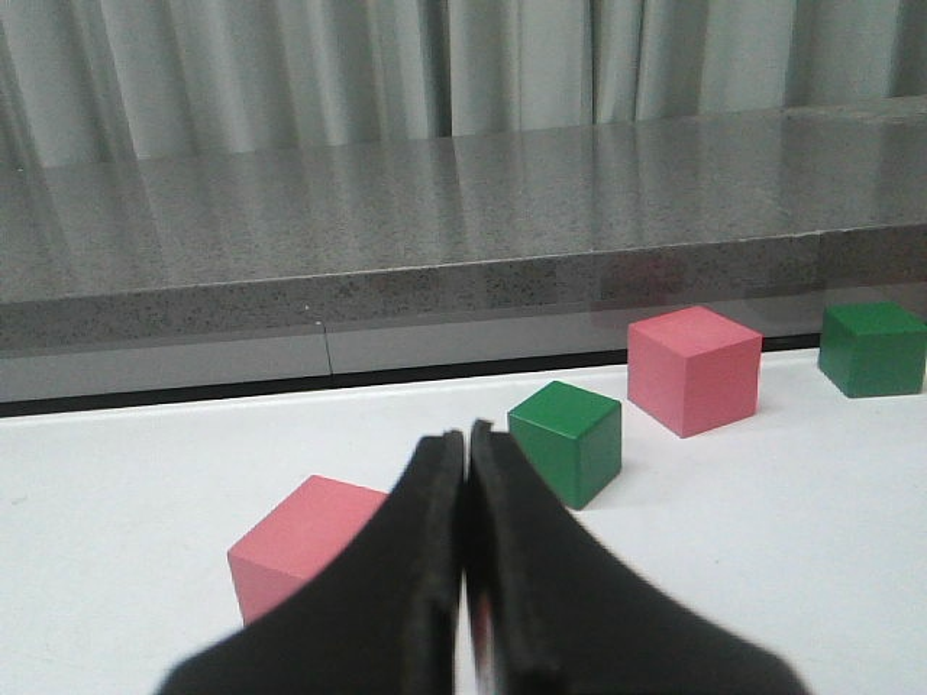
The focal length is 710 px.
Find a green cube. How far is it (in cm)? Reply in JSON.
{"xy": [565, 427], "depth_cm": 39.3}
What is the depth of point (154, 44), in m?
1.12
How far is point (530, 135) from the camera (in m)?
1.05
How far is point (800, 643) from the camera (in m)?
0.31
